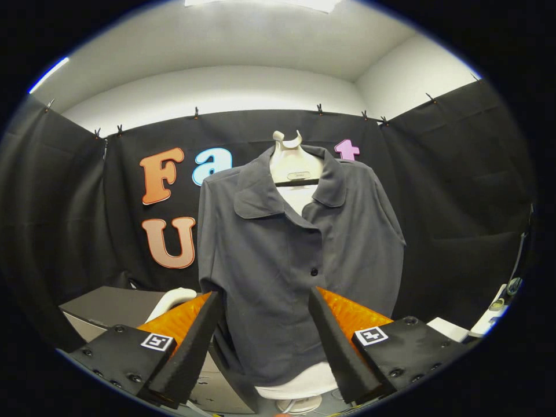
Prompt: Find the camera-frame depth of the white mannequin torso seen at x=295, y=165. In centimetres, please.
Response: 39.3 centimetres.

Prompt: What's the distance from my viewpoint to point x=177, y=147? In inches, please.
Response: 36.7 inches.

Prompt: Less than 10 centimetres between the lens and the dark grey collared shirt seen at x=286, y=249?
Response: No.

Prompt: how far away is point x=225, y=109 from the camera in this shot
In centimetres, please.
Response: 112.4 centimetres.

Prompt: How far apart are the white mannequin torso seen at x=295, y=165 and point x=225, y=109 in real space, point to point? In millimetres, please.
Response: 1096 millimetres.

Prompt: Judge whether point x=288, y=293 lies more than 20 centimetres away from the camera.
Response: Yes.

